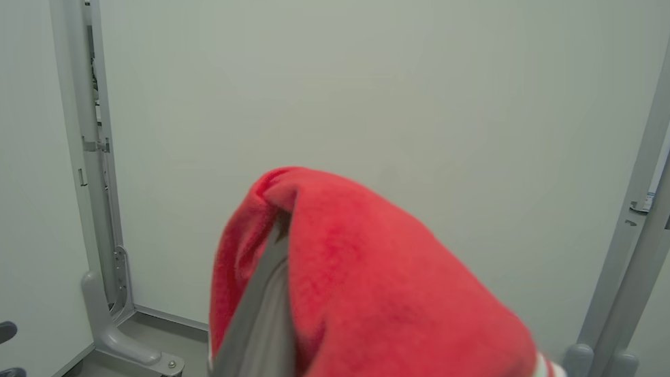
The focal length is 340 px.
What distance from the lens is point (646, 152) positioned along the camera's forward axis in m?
0.52

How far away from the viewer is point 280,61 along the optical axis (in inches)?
22.27

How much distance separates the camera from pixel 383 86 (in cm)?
55.3

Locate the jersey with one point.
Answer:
(385, 301)

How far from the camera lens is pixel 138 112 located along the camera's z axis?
2.143 feet

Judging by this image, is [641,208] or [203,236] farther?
[203,236]

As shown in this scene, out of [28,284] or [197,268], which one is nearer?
[28,284]

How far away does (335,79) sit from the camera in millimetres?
562

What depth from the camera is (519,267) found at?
60.4 centimetres

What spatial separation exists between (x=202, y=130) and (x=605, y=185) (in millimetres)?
696

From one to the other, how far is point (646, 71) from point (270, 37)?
56.5 cm

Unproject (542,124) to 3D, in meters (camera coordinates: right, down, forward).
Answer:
(0.318, -0.099, 0.532)

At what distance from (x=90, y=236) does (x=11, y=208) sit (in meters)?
0.17

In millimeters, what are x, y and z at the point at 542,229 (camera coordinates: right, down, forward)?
(338, 67, 579)

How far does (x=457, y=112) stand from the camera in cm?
54.7

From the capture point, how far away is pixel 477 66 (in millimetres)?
519

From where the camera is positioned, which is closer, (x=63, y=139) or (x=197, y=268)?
(x=63, y=139)

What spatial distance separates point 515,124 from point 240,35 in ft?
1.57
